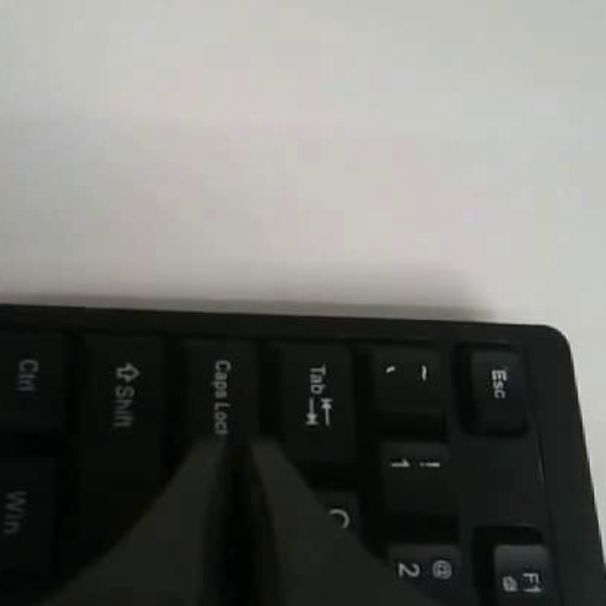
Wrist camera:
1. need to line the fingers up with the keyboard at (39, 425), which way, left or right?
left
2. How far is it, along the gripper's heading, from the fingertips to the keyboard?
0.019 meters
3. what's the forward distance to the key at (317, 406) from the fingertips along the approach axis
0.026 meters
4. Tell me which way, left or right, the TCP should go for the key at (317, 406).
right
